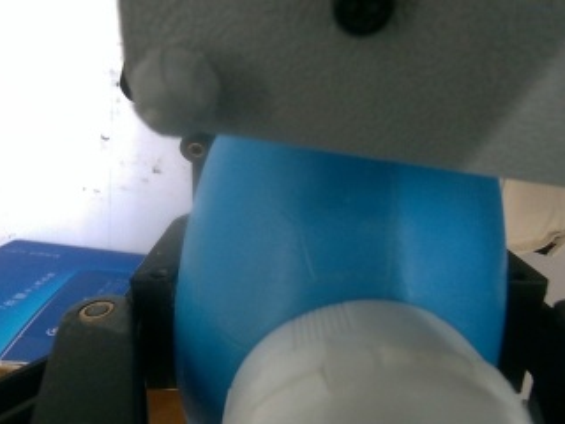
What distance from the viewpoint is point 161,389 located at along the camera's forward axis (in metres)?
0.08

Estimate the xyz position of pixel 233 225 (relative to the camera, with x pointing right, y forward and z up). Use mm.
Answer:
(-9, 71, -2)

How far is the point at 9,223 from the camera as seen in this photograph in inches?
13.29

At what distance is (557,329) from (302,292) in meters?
0.05

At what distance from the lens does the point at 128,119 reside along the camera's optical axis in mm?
318

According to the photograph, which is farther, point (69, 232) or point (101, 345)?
point (69, 232)

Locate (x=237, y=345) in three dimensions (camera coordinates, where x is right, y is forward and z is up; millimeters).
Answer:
(-8, 67, -24)

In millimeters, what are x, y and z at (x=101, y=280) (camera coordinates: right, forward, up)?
(-142, 296, -53)

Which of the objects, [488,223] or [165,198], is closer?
[488,223]

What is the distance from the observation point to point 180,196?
333 millimetres

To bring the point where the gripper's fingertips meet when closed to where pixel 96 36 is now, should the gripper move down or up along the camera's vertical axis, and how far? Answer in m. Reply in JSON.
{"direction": "up", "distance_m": 0.148}

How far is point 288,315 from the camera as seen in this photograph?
6.5 cm

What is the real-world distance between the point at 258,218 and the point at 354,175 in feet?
0.06

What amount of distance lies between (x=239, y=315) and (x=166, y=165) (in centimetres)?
28.1

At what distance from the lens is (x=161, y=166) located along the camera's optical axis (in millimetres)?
327

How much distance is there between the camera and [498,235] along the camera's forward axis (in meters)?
0.08

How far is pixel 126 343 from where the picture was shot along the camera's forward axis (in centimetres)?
6.4

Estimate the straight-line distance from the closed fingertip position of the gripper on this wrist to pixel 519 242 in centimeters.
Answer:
36.7

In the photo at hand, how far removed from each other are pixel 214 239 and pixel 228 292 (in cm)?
1.0

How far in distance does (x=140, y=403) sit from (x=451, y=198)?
0.06 m

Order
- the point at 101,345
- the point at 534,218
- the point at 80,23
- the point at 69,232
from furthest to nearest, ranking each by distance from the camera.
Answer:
the point at 534,218 > the point at 69,232 > the point at 80,23 > the point at 101,345

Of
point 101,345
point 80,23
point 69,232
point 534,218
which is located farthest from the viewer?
point 534,218

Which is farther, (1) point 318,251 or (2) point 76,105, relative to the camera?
(2) point 76,105

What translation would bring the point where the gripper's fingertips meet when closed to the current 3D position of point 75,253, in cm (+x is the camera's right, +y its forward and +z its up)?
(-19.0, 21.6, -3.0)

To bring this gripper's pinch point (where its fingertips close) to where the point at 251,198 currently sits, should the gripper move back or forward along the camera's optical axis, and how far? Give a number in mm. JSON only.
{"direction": "back", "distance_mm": 42}

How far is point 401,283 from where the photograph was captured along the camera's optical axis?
0.07 metres

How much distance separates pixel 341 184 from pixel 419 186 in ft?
0.05
